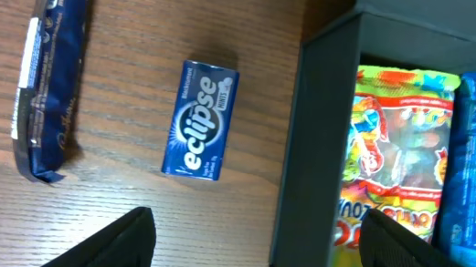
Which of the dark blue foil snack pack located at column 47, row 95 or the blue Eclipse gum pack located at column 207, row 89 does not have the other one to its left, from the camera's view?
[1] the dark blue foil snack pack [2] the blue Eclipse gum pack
1
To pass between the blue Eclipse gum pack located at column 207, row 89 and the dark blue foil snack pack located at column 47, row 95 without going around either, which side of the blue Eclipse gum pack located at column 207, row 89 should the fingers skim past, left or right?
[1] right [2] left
2
